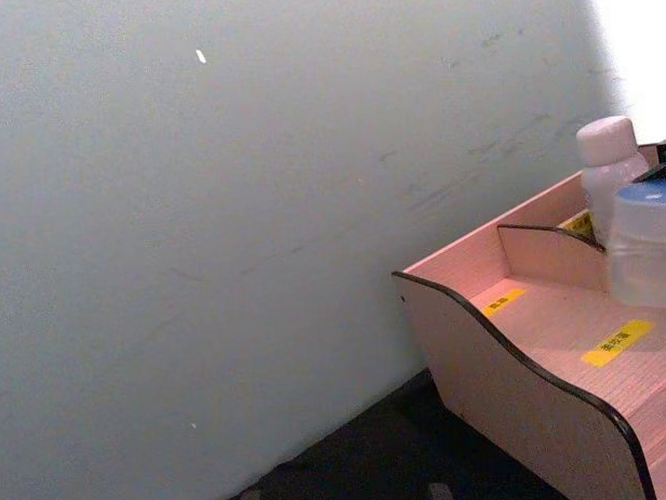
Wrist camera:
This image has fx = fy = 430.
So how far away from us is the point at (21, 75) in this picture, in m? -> 0.352 m
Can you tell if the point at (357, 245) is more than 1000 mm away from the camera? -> no
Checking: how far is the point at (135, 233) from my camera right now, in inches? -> 15.8 in
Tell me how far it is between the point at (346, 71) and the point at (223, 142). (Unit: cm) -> 14.9 cm
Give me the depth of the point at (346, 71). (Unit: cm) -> 44.2 cm
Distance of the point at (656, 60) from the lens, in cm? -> 57.8 cm
